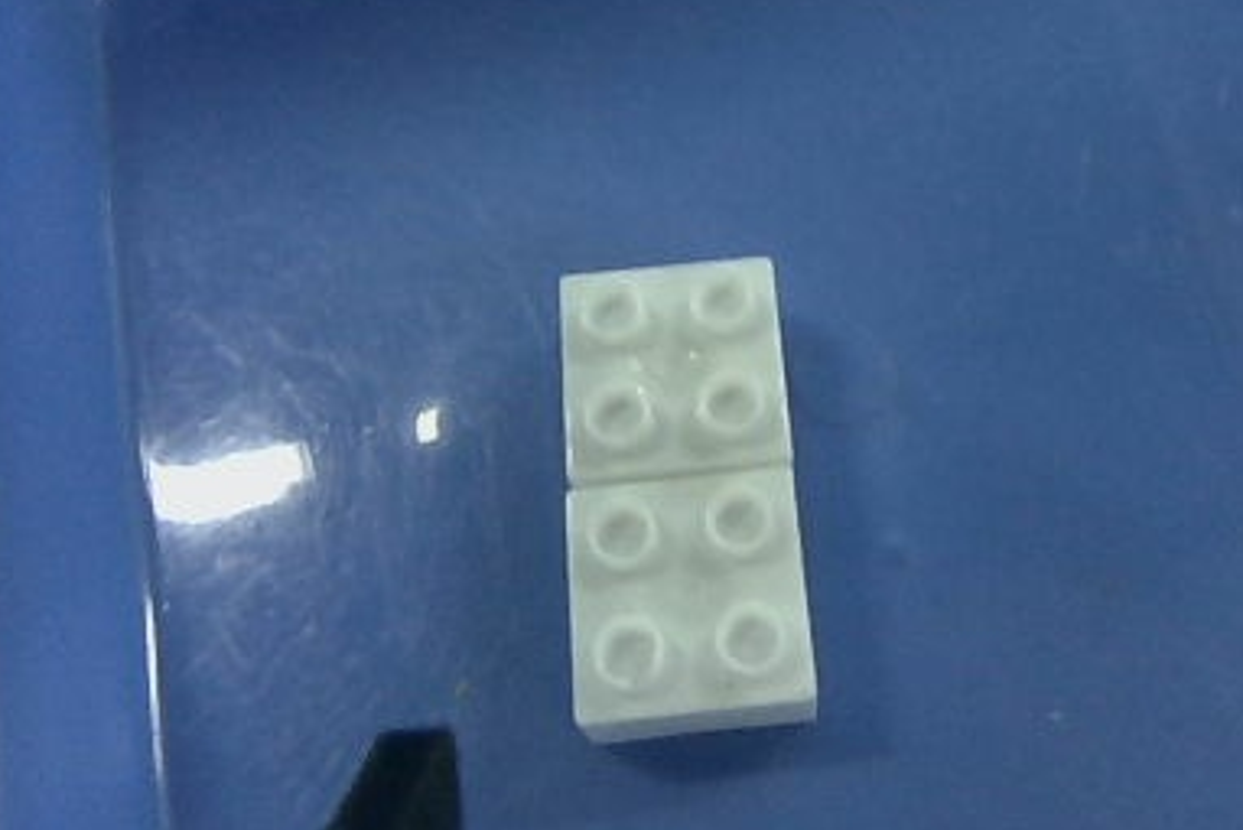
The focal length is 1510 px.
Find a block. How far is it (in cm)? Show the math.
Location: (688, 597)
Opposite edges: (671, 475), (699, 731)
Size in the image = √((699 − 671)² + (731 − 475)²) = 258 px
Actual size ≈ 3.5 cm
Distance from the camera = focal length × actual size / size in the image = 1510 × 3.5 / 258 = 20.5 cm
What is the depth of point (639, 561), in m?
0.209
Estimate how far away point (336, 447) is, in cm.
23.6
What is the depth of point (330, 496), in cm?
23.3
